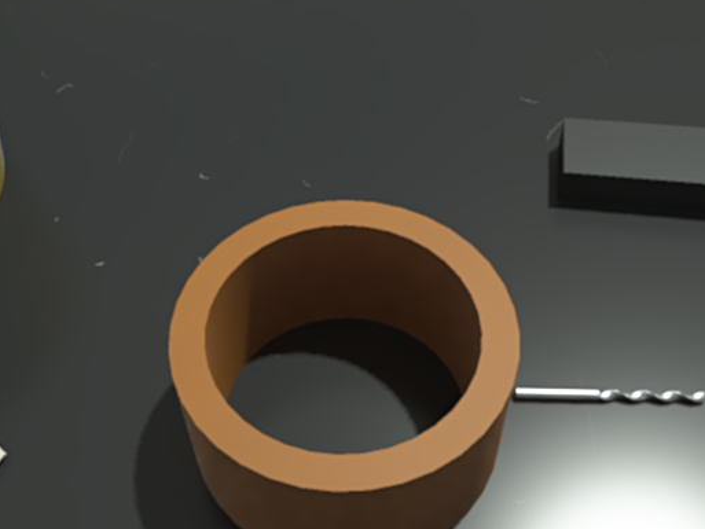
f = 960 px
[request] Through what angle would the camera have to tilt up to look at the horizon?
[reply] ~52 degrees
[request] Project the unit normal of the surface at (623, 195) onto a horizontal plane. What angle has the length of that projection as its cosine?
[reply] ~0 degrees
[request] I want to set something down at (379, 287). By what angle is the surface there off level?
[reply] ~90 degrees
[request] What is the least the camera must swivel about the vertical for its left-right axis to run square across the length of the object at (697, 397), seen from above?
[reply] ~88 degrees
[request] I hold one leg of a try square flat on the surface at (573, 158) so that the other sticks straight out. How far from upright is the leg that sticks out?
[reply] ~0 degrees
